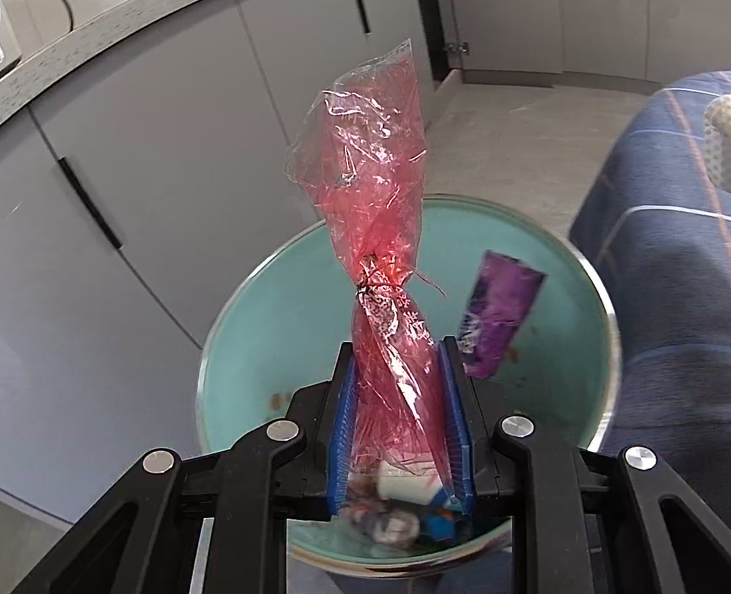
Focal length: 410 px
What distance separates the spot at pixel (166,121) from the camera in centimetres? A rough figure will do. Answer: 51
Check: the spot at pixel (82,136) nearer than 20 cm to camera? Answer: Nope.
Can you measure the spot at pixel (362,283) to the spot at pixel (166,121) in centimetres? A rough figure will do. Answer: 55
